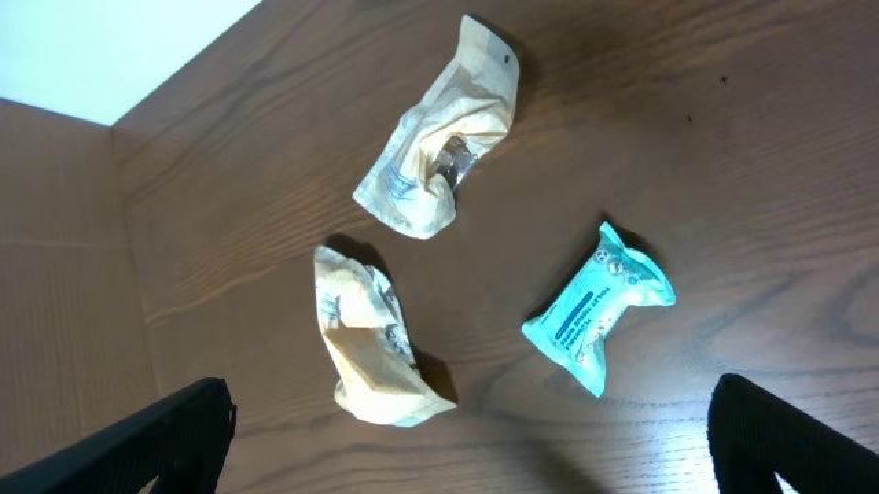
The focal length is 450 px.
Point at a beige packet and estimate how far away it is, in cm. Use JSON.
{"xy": [386, 395], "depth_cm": 42.6}
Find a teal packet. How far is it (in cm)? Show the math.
Pixel: (621, 280)
Edges: (558, 362), (644, 255)
Apparent size = √((644 − 558)² + (362 − 255)²) = 137 px
Actual size ≈ 11.0 cm
Distance = focal length × actual size ÷ apparent size = 450 × 11.0 ÷ 137 = 36.1 cm
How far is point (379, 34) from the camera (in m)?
0.510
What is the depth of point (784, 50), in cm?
34.1
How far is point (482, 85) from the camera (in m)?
0.426
